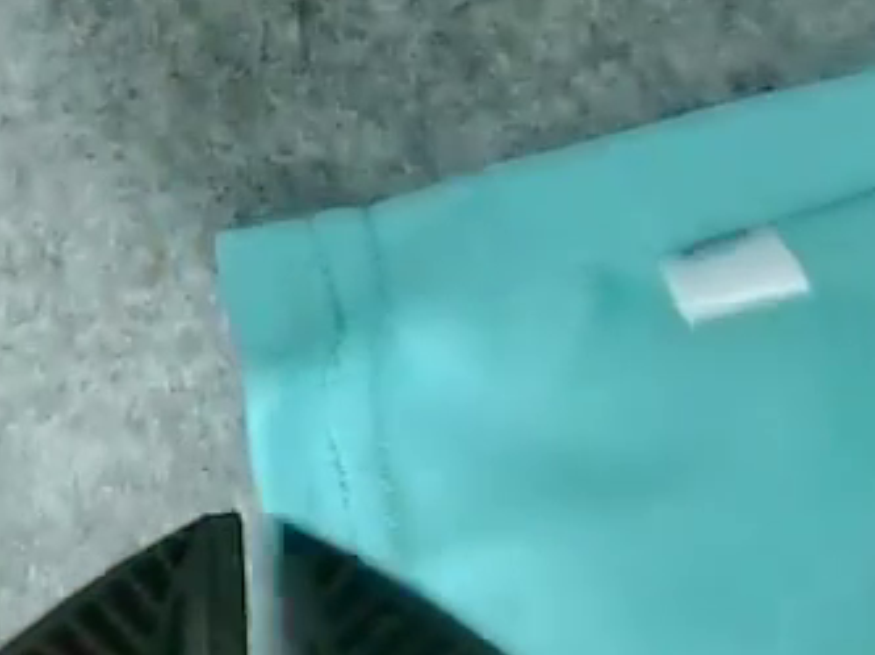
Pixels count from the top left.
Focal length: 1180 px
Q: The teal shirt @ 737,506 is how far from the camera? [cm] Digits only.
A: 14.7
Q: What is the true length of the small white tag @ 737,277, not its size in pixels? [cm] Digits only.
A: 1.5
Q: camera to the small white tag @ 737,277 distance pls
[cm] Digits only.
A: 14.1
